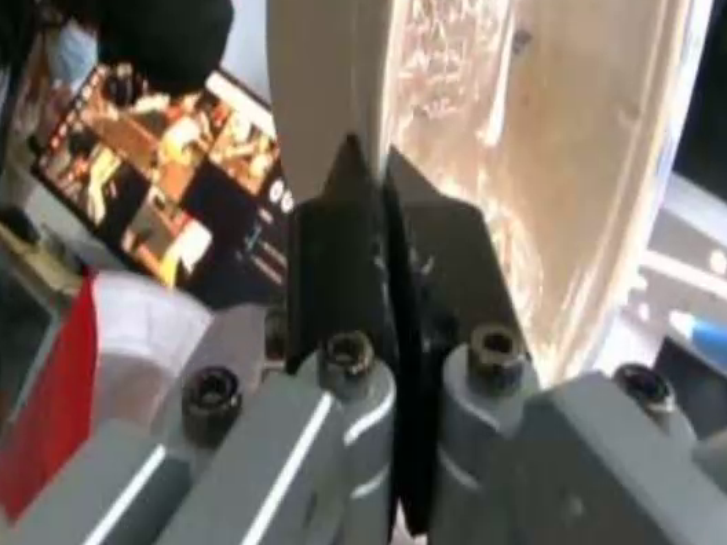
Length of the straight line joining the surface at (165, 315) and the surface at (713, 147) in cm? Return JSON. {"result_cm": 538.9}
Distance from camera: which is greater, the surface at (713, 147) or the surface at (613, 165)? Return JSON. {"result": "surface at (713, 147)"}
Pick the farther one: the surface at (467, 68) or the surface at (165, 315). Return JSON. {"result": "surface at (165, 315)"}
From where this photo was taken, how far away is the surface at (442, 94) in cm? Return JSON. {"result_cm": 20.4}
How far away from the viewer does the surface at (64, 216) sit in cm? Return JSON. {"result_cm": 143.8}
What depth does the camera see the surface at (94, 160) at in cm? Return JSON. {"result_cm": 146.6}
